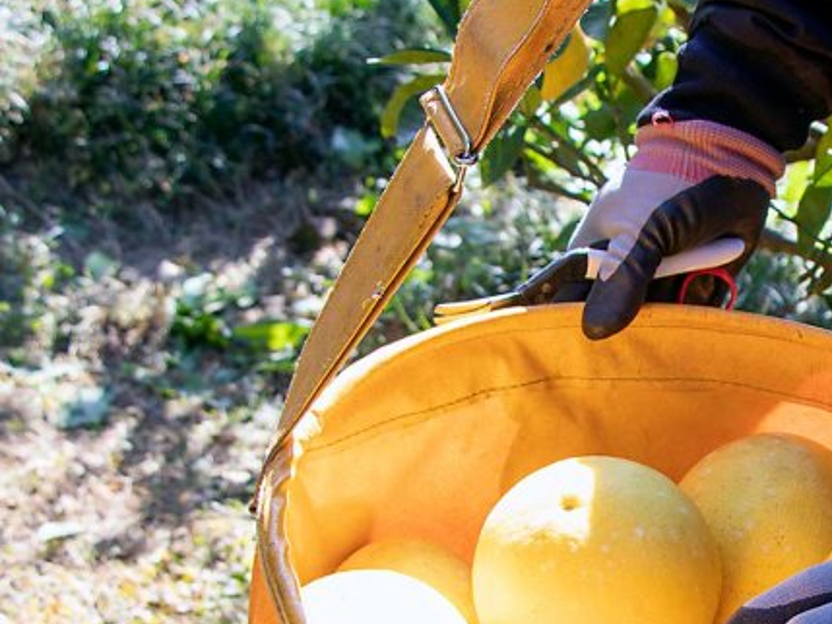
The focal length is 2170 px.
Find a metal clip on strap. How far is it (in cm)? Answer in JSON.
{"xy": [448, 130], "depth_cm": 113.7}
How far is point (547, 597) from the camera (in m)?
1.185
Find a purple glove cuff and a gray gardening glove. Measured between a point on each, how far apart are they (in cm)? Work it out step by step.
Purple glove cuff: at (704, 152), depth ≈ 132.0 cm
Gray gardening glove: at (672, 210), depth ≈ 129.1 cm
Gap in the image plane ≈ 4.5 cm
Depth gap = 132.0 - 129.1 = 2.9 cm
Total distance = √(gap in the image plane² + depth gap²) = √(4.5² + 2.9²) = 5.4 cm
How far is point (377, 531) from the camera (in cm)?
131.0
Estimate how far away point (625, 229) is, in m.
1.312
